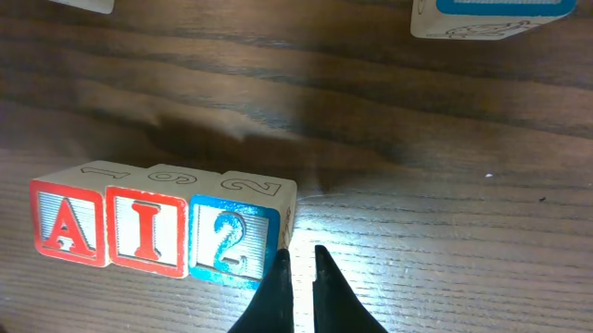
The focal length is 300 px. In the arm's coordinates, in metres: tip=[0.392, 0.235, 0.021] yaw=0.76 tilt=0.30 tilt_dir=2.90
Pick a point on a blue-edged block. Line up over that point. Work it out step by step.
Blue-edged block: pixel (233, 227)
Spot straight below the gripper: (305, 239)
Offset right in the picture ~ -0.017 m
Offset up in the picture ~ 0.017 m
Picture right, in the arm's axes = (cos(yaw), sin(yaw)) = (cos(0.76), sin(0.76)) = (0.725, 0.689)
Picture up, in the arm's axes = (-sin(yaw), cos(yaw)) = (-0.689, 0.725)
Move = offset right * picture right + offset up * picture up = -0.017 * (0.725, 0.689) + 0.017 * (-0.689, 0.725) = (-0.024, 0.001) m
Target = tip + move = (0.392, 0.235) + (-0.024, 0.001) = (0.368, 0.236) m
Distance to move = sqrt((-0.024)**2 + 0.001**2) = 0.024 m
Lined up before the move (within 0.02 m)? 0.024 >= 0.02, so no
